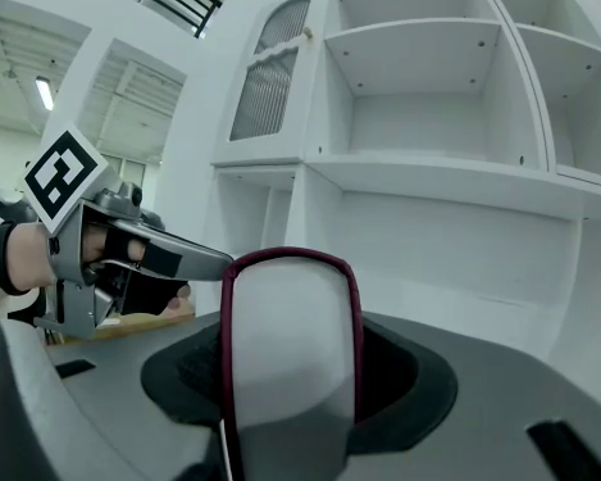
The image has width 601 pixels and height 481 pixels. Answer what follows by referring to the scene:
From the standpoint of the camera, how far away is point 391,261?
1.592ft

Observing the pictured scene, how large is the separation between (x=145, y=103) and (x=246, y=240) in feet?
10.58

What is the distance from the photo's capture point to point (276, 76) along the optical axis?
0.37m

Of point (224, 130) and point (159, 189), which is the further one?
point (159, 189)

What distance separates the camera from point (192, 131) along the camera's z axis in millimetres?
1103

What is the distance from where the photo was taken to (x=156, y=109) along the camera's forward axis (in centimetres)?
215.7

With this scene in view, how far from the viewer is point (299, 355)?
0.295 feet

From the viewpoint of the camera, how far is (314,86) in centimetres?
31.9

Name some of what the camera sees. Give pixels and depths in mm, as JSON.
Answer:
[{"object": "book", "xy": [288, 370], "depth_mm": 87}]

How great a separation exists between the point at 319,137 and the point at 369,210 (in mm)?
247

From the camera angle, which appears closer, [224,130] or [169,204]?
[224,130]

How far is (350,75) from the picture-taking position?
1.369ft

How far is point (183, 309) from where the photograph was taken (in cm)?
77.8

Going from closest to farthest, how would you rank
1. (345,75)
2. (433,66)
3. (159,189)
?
(433,66), (345,75), (159,189)

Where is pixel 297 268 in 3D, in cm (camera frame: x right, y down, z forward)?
(-0.1, 1.5, 10.2)

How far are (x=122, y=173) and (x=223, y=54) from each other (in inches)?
210.31

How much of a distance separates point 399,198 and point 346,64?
15.03 inches

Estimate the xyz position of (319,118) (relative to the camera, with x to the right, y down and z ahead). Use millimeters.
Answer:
(41, -253, 357)
